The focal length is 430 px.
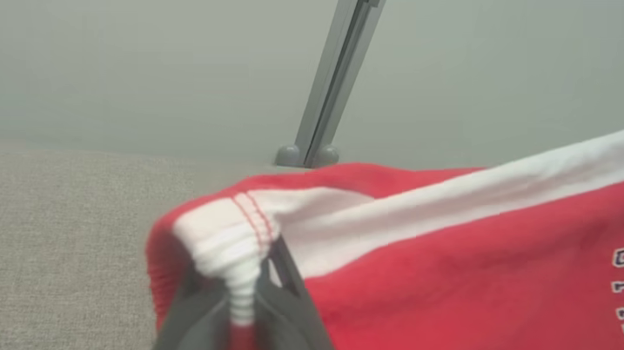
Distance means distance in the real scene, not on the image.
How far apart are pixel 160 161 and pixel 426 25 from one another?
0.514 metres

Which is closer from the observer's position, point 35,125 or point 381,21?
point 35,125

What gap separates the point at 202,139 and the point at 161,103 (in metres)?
0.089

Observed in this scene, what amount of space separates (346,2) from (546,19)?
34.5 cm

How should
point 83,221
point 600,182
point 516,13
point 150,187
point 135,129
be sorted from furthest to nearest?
point 516,13
point 135,129
point 150,187
point 83,221
point 600,182

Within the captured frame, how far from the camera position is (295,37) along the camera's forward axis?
0.635 meters

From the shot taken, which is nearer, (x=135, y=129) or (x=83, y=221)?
(x=83, y=221)

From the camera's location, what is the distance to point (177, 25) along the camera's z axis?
567 mm

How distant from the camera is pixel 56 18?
1.671 feet

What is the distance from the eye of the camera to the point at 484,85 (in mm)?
797

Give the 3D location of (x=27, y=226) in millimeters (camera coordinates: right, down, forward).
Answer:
(-159, 29, 227)

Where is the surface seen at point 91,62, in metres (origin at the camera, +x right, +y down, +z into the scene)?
(-0.294, -0.151, 0.555)

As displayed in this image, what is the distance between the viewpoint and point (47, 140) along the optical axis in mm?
590

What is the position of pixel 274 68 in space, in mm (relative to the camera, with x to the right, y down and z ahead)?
(-54, -159, 653)

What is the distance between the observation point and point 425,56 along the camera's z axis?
72.9cm

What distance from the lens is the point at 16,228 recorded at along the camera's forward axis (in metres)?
0.223

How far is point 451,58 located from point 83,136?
1.937 ft

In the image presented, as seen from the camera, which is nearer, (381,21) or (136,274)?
(136,274)

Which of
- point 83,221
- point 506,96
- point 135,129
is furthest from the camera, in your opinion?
point 506,96

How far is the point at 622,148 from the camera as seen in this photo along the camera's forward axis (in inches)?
8.27

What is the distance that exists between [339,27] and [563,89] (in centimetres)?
45.9

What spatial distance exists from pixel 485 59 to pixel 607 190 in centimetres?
61.2

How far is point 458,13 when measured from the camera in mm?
699
